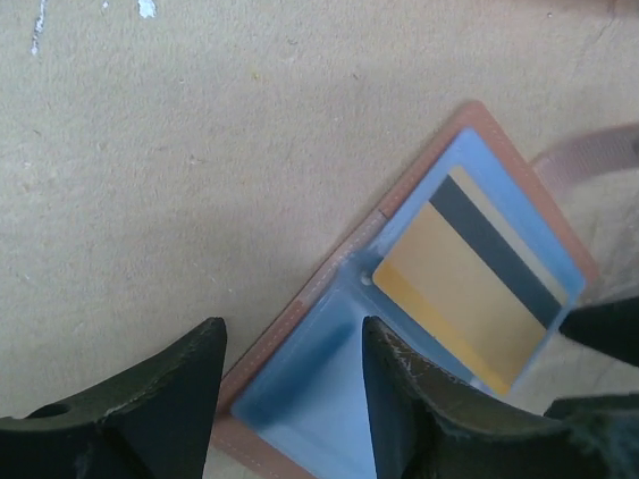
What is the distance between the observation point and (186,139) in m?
0.139

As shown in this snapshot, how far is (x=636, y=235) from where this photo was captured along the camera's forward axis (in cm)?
21.2

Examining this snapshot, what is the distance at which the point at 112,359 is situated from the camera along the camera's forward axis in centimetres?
14.1

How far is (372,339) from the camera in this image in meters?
0.120

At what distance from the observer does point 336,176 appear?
15.7cm

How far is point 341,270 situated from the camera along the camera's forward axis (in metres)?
0.162

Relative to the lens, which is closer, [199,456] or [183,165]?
[199,456]

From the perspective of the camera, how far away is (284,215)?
0.153 metres

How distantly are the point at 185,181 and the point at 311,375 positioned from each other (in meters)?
0.083

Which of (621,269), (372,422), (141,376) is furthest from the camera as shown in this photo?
(621,269)

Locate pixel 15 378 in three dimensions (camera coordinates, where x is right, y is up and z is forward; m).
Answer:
(-0.093, -0.043, 0.132)

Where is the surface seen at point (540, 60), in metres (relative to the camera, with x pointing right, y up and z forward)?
(0.089, 0.072, 0.179)

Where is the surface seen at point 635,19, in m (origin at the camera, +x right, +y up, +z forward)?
(0.136, 0.095, 0.192)

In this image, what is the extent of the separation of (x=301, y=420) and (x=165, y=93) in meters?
0.124

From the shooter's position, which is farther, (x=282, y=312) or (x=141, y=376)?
(x=282, y=312)

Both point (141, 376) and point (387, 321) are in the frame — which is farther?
point (387, 321)

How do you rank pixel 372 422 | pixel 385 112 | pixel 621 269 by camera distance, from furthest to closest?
1. pixel 621 269
2. pixel 385 112
3. pixel 372 422

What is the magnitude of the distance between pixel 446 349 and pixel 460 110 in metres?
0.093

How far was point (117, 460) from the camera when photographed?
2.48 inches

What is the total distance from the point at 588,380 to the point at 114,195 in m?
0.229

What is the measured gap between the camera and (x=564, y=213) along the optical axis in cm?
19.5

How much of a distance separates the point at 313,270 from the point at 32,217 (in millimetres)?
90

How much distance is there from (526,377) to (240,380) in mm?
132
